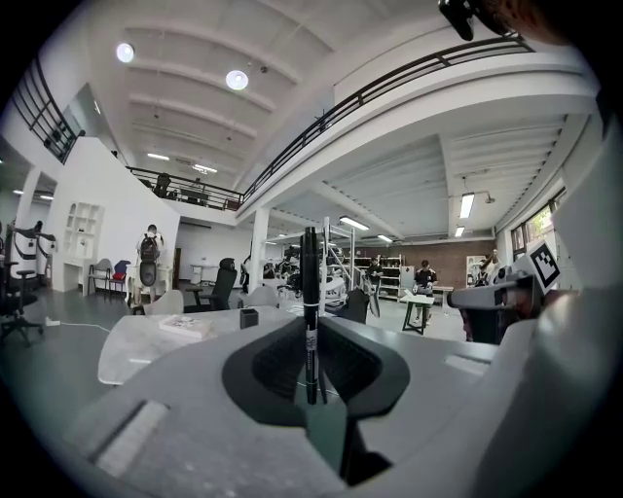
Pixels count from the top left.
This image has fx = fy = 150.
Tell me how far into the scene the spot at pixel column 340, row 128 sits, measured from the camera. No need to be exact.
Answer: 1.5 metres
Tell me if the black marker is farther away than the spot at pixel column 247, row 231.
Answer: no
